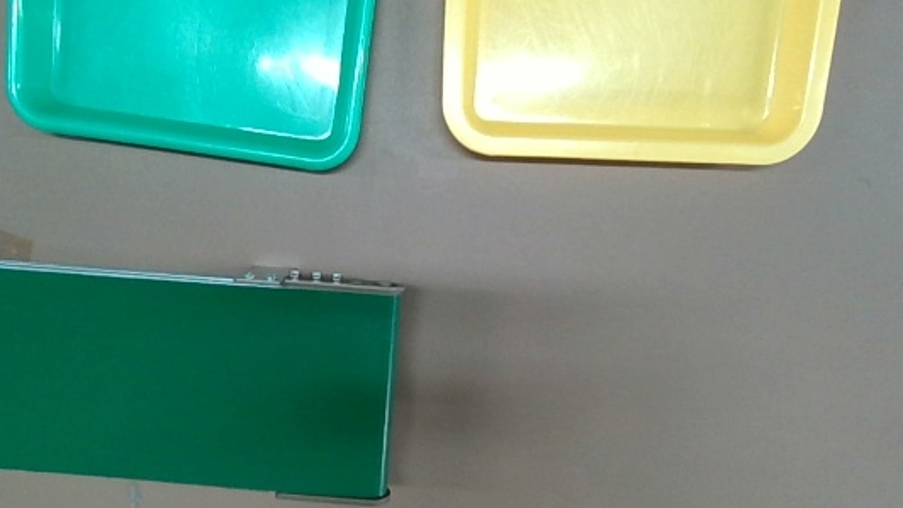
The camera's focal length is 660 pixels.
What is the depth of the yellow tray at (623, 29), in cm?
45.1
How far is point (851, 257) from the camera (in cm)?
49.8
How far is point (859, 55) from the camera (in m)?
0.47
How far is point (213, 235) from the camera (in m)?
0.51
